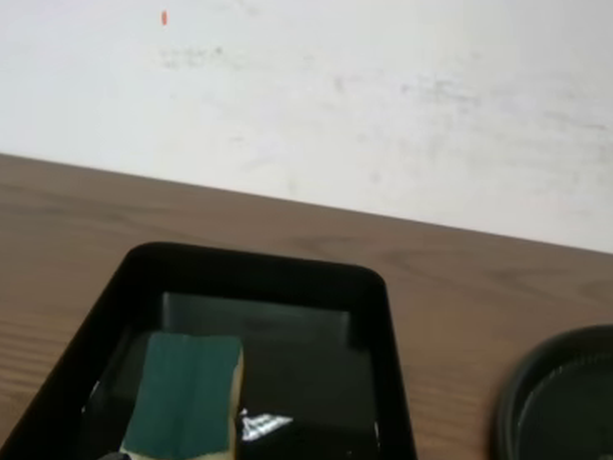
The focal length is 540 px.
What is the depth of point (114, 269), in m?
0.438
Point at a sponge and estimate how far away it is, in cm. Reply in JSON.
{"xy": [180, 440], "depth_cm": 27.7}
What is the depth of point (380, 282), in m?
0.399
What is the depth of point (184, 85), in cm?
54.1
